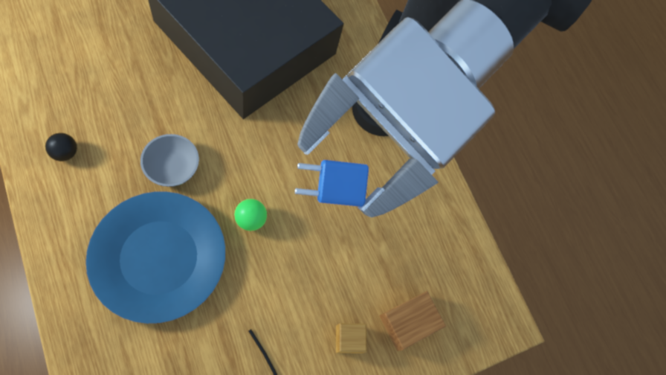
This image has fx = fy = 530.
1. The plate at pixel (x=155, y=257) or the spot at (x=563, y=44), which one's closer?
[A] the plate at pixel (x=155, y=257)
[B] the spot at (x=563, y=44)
A
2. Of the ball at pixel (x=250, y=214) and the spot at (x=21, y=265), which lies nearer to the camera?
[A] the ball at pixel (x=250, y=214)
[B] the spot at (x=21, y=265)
A
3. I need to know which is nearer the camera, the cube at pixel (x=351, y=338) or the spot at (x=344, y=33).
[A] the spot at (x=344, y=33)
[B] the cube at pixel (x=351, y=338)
B
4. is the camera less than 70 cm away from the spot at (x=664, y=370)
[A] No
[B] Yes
A
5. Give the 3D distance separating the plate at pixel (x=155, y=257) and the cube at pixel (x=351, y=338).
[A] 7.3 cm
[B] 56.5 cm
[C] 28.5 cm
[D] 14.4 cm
C
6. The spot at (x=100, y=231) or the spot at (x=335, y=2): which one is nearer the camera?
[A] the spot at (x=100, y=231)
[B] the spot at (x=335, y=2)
A
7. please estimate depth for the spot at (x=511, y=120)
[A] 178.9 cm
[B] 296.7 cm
A
